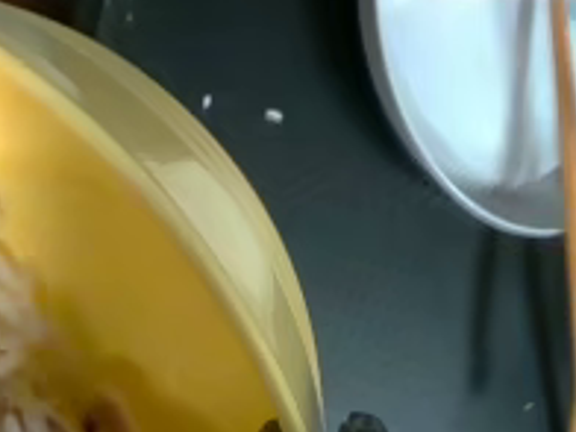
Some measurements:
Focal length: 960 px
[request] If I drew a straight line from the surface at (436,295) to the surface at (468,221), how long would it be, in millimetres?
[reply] 32 millimetres
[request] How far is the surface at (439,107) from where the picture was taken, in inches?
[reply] 14.0 inches
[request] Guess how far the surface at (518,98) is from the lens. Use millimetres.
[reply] 381 millimetres
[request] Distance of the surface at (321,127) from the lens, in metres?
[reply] 0.328 metres
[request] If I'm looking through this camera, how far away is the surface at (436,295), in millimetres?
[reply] 367 millimetres
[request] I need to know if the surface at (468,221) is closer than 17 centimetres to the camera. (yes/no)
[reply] no
